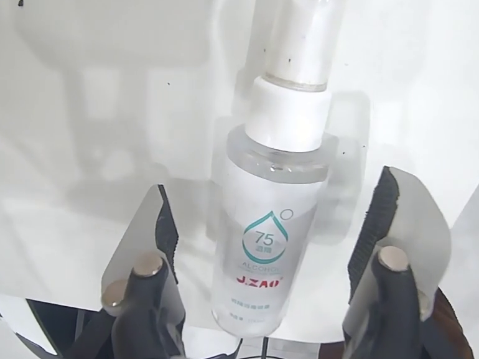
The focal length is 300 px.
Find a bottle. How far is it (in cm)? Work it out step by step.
Pixel: (276, 165)
Edge pixels: (227, 151), (328, 165)
Size in pixels = √((328 − 227)² + (165 − 151)²) = 102 px
Actual size ≈ 3.5 cm
Distance = focal length × actual size / size in pixels = 300 × 3.5 / 102 = 10.3 cm
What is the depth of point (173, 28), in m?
0.10
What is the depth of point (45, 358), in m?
0.73
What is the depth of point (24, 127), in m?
0.13
